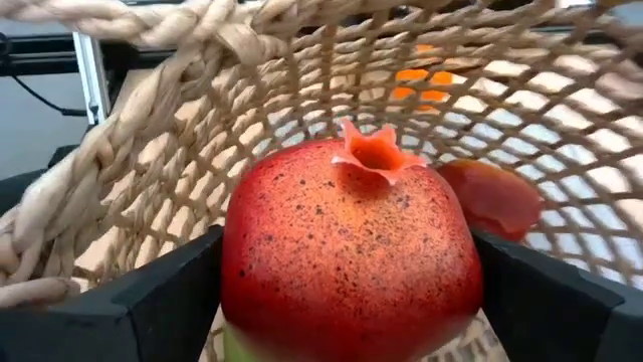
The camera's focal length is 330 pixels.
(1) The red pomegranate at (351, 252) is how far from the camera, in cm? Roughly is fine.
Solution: about 8 cm
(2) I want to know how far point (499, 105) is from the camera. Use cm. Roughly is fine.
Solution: about 22 cm
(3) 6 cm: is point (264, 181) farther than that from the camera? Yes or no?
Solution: yes
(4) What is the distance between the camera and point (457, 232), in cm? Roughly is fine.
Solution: about 9 cm
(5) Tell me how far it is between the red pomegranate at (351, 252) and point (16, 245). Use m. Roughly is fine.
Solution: about 0.10 m
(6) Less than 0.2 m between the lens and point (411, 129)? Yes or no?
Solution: no
